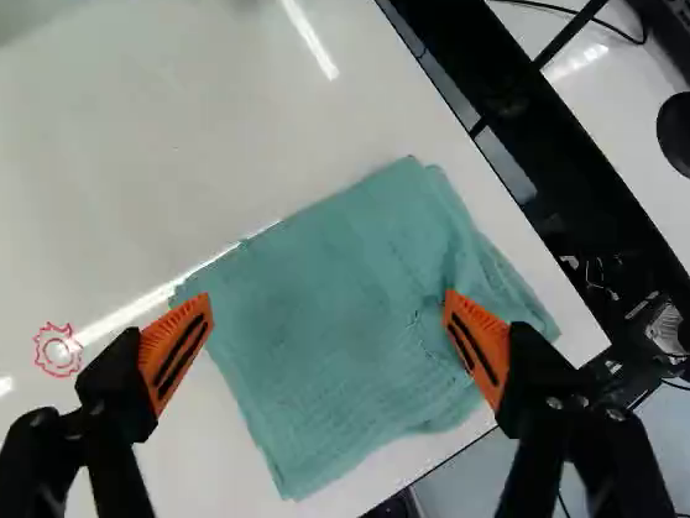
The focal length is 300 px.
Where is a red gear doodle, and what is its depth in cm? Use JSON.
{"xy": [58, 350], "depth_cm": 24.4}
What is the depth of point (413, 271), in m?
0.24
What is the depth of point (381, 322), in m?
0.24
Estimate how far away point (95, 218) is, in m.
0.26
